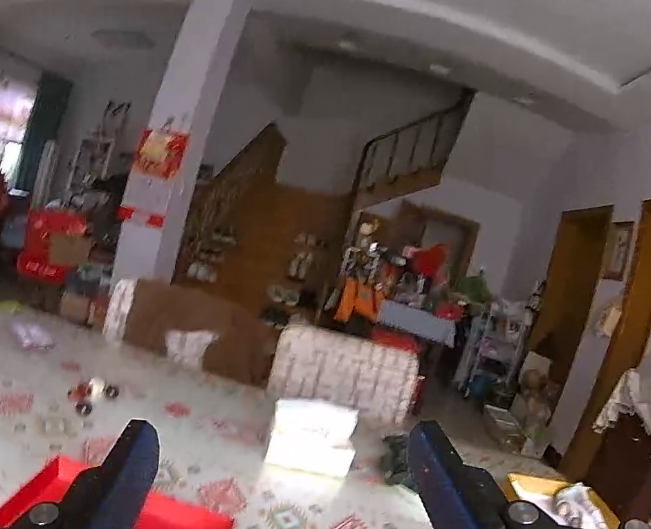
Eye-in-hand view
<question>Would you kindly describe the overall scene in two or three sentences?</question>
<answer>The photo shows a cluttered indoor room seen across a table with a patterned cover, on which a white box-like object and a few small items rest. Chairs stand behind the table, with a pillar, a wooden staircase and doorways further back. Various household belongings are piled up around the room.</answer>
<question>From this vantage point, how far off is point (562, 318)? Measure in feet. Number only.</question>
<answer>11.5</answer>
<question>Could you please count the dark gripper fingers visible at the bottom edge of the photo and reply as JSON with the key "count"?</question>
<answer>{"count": 2}</answer>
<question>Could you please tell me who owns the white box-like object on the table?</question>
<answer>I'm sorry, but the photo doesn't show who owns it.</answer>
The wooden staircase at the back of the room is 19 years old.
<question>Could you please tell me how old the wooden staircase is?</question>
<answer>The wooden staircase is 19 years old.</answer>
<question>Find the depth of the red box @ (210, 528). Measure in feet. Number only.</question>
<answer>1.3</answer>
